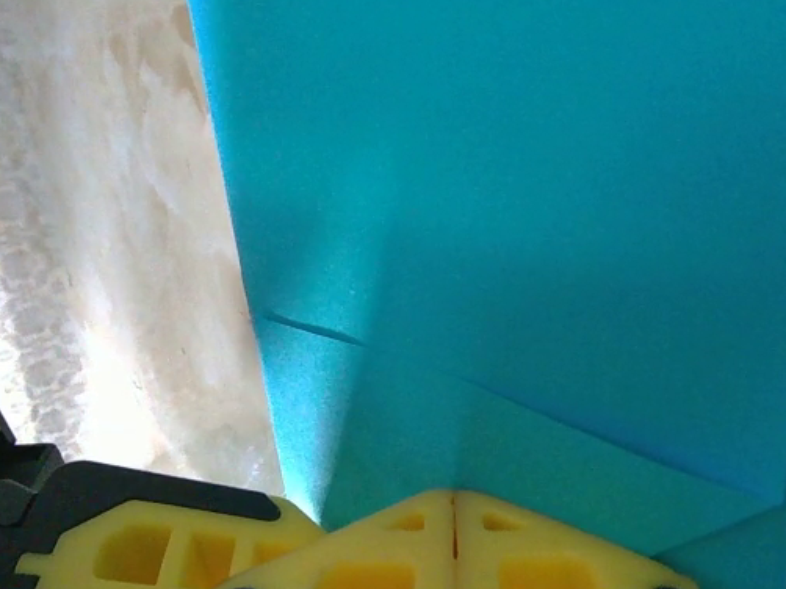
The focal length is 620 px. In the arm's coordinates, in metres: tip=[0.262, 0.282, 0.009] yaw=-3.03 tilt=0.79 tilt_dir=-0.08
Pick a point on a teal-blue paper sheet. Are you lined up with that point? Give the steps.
Teal-blue paper sheet: at (520, 138)
Spot straight below the gripper: (461, 517)
Offset right in the image: about 0.009 m
Offset up in the image: about 0.057 m
Image right, in the arm's axes = (cos(yaw), sin(yaw)) = (cos(-3.03), sin(-3.03)) = (-0.994, -0.111)
Image up, in the arm's axes = (-sin(yaw), cos(yaw)) = (0.111, -0.994)
Move = offset right * image right + offset up * image up = 0.009 * (-0.994, -0.111) + 0.057 * (0.111, -0.994) = (-0.003, -0.058) m
Target = tip + move = (0.262, 0.282) + (-0.003, -0.058) = (0.259, 0.224) m
Distance to move = sqrt((-0.003)^2 + (-0.058)^2) = 0.058 m
Lined up (within 0.02 m)? 0.058 >= 0.02, so no
